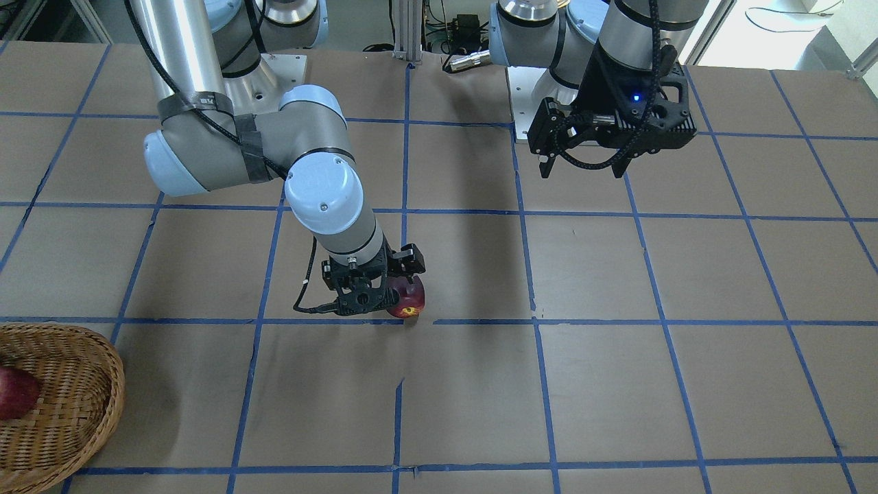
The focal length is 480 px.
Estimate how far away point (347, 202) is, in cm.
49.7
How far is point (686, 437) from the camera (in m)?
0.775
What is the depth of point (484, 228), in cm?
95.8
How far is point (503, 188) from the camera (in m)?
1.012
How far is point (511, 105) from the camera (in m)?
1.128
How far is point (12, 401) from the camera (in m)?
0.692
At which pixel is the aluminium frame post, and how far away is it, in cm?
(407, 14), 109.0 cm
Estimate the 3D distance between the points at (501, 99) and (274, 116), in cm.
71.6
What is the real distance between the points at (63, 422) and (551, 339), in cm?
78.6
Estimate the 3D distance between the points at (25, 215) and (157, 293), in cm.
33.2
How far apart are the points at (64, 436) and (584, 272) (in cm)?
89.9
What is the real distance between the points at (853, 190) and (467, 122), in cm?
86.4
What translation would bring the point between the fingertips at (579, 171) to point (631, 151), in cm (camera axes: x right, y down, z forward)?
4.7, -1.6, -4.3
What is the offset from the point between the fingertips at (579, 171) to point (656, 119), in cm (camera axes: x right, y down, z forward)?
1.4, -1.5, -18.0
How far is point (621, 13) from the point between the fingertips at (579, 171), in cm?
21.3
